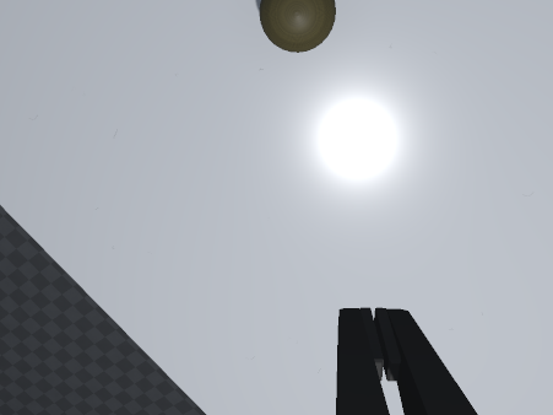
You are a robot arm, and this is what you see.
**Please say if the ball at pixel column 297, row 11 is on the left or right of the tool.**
Left, as far as I can tell.

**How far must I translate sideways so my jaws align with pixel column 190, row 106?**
Approximately 10.2 centimeters left.

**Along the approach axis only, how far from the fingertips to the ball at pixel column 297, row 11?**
Looks like 29.9 centimeters.

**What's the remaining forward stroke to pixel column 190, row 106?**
35.8 centimeters ahead.

